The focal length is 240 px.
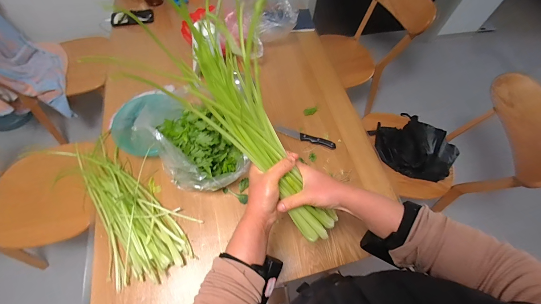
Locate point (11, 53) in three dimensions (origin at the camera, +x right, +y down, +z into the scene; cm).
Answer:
(-128.5, -49.0, 120.7)

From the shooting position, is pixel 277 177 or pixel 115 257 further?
pixel 115 257

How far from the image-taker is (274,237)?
0.617 metres

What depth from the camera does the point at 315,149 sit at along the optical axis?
0.733 metres

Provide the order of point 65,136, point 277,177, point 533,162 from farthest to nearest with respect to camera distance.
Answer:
point 65,136 > point 533,162 > point 277,177

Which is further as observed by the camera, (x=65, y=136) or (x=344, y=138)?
(x=65, y=136)

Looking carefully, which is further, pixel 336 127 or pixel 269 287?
pixel 336 127

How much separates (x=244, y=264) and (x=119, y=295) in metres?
0.404

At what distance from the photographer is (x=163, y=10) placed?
1.008 metres

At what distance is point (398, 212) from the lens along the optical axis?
0.354 metres

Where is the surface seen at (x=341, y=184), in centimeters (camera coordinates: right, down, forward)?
(11.6, 5.3, 39.4)

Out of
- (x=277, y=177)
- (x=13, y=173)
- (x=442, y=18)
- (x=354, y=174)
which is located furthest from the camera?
(x=442, y=18)

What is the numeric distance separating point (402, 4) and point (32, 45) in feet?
6.112

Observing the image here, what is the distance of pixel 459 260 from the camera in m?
0.301

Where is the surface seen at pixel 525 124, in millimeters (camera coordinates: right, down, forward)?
(860, -92, 818)

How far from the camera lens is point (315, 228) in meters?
0.421

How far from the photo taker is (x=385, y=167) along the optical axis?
1064 millimetres

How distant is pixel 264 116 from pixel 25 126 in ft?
6.633

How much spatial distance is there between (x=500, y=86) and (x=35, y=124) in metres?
2.566

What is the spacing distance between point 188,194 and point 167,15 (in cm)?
79.4

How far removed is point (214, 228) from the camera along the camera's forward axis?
2.042 feet

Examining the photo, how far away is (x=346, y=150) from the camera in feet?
2.432

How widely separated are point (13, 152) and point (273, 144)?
1.962 meters
